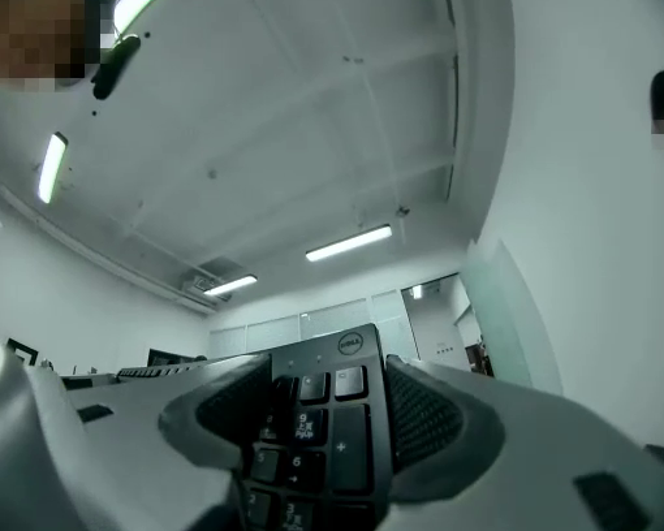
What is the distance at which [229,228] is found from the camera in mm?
2916

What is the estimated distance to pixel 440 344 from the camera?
2.690 metres

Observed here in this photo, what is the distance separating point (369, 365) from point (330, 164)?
2554 mm

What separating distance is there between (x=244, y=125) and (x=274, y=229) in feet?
5.056

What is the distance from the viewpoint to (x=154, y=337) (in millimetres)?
2824

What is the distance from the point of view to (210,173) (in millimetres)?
1981

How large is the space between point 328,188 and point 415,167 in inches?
47.55

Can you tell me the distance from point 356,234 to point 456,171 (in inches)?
68.15

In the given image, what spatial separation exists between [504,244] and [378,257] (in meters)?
1.774

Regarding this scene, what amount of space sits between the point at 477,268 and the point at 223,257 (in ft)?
13.520

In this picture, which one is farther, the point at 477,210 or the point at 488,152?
the point at 477,210

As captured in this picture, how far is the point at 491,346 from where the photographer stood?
1830 mm

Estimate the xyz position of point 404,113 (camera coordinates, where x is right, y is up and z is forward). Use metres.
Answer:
(0.824, 1.701, 1.802)

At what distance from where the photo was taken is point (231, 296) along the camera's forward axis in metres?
3.931

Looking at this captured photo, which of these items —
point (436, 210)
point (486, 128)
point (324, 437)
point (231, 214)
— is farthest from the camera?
point (436, 210)

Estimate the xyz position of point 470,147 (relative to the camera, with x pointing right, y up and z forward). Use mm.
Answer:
(1618, 1352, 1794)

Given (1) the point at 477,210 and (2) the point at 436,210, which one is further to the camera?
(2) the point at 436,210

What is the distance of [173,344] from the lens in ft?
10.295

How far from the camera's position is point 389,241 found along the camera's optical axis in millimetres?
3102

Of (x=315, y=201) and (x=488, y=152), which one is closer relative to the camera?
(x=488, y=152)

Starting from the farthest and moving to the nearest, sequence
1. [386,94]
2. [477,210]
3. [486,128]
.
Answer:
[477,210] → [386,94] → [486,128]

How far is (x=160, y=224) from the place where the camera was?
2.454m

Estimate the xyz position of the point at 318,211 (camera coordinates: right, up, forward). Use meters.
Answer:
(-0.190, 0.753, 2.666)
